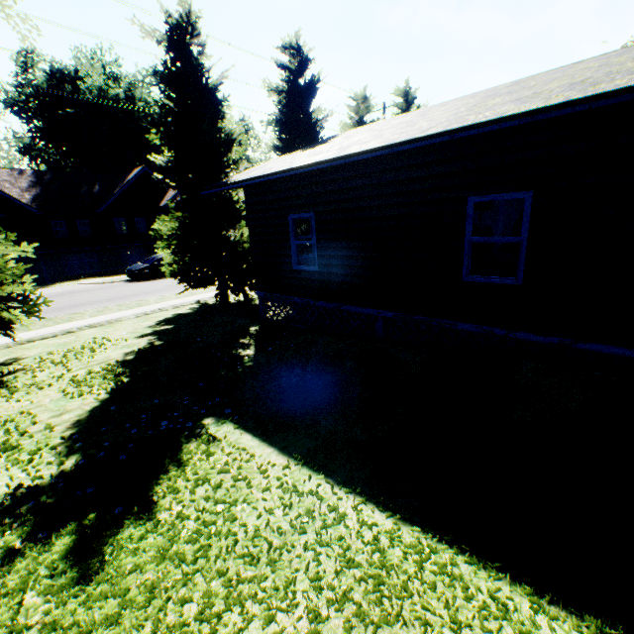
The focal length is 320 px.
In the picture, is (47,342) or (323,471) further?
(47,342)

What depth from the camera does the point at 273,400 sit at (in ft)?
19.9

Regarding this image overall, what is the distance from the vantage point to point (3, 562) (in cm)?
339

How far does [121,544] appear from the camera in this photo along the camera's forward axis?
11.3 feet

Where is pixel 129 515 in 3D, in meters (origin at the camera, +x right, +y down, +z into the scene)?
(-2.26, 2.39, 3.81)

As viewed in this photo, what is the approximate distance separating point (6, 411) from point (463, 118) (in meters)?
10.3

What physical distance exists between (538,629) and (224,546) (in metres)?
2.88

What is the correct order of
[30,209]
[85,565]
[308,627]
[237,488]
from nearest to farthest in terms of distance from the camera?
[308,627]
[85,565]
[237,488]
[30,209]

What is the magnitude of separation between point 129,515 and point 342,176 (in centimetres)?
757

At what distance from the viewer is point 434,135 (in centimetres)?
490

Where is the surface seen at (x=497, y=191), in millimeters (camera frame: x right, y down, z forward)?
(3210, -2225, 5629)

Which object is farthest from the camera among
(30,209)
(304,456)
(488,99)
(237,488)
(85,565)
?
(30,209)

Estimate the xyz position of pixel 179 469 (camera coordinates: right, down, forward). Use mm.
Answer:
(-1981, 2196, 4578)

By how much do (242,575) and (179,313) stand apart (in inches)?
460

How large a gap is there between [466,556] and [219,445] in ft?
11.8

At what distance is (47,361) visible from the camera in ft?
29.7

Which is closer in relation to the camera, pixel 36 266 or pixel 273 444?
pixel 273 444

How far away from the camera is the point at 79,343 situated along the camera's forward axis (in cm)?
1039

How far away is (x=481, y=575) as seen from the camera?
2854mm

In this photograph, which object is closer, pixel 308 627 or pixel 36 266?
pixel 308 627

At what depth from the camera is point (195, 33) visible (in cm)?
1124

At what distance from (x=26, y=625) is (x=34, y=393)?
232 inches

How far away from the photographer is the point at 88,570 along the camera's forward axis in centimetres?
320
